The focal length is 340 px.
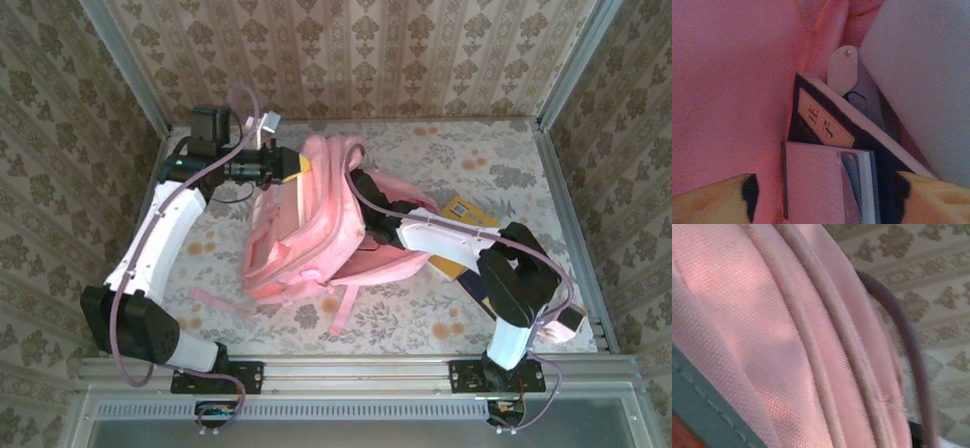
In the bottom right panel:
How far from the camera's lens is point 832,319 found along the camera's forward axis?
0.141 m

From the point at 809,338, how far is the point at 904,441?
81 mm

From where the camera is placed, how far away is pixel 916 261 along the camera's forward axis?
0.734 meters

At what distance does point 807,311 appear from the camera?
0.430 ft

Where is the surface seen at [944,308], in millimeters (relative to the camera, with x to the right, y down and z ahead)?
(254, -55, 744)

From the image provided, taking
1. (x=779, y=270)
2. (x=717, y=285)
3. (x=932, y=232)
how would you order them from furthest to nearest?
(x=932, y=232) > (x=779, y=270) > (x=717, y=285)

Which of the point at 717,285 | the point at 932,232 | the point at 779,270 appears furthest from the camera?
the point at 932,232

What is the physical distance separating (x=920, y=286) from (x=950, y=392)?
0.247 m

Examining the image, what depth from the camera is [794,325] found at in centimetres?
12.6

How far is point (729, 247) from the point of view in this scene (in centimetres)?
11.1

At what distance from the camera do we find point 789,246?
132mm

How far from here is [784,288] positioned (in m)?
0.125

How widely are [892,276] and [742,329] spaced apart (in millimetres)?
684

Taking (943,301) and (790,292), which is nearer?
(790,292)

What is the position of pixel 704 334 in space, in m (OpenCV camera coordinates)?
(-0.029, 0.000, 0.083)

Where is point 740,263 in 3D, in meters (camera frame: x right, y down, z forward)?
(-0.027, -0.024, 0.113)

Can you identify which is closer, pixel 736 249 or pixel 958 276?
pixel 736 249

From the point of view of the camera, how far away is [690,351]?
80mm

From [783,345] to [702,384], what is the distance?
0.165 feet

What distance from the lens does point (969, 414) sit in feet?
2.589

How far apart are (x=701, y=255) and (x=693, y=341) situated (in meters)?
0.032

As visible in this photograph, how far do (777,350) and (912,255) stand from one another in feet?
2.202
